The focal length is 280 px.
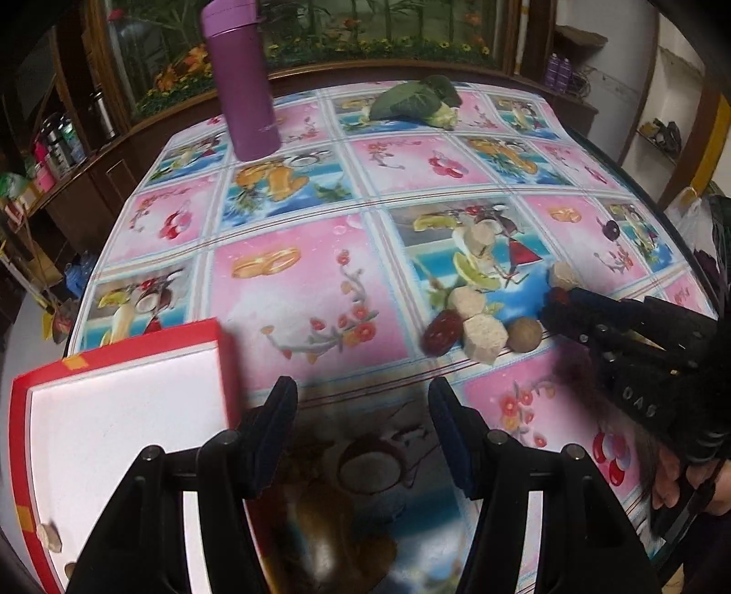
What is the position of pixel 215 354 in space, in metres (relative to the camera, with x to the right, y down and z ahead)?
(-0.090, 0.027, 0.154)

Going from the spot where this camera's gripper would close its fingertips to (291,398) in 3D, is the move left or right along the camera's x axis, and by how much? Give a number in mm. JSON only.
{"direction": "left", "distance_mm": 29}

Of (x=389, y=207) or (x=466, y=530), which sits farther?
(x=389, y=207)

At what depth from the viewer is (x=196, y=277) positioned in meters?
0.194

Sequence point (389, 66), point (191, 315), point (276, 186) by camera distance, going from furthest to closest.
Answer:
point (389, 66), point (276, 186), point (191, 315)

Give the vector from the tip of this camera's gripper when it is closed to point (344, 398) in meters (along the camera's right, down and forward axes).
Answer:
(-0.009, 0.013, 0.014)

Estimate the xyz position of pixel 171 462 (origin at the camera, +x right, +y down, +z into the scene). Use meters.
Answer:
(-0.060, 0.048, 0.063)

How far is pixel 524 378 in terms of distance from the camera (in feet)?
0.473

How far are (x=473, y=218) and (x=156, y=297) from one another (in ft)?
0.893

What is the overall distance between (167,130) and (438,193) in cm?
125.1

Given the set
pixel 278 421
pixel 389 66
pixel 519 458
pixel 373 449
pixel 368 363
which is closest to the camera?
pixel 519 458

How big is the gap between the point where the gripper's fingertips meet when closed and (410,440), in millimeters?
40

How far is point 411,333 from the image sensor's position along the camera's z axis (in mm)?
164

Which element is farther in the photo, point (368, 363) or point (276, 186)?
point (276, 186)

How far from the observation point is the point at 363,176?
25.5 cm

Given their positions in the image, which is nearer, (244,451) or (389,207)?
(244,451)

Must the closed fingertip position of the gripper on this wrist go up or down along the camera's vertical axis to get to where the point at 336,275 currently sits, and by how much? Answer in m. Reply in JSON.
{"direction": "up", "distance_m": 0.057}

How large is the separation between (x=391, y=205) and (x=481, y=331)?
0.135 m

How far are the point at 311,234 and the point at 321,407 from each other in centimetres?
13.1

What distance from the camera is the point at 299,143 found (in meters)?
0.309

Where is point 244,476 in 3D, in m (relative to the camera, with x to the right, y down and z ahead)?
(-0.033, 0.047, 0.064)

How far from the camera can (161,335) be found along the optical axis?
133mm

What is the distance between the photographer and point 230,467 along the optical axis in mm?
63

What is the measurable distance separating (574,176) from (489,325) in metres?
0.325

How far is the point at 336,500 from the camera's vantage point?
0.377ft

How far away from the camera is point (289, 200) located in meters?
0.237

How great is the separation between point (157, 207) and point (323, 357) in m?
0.280
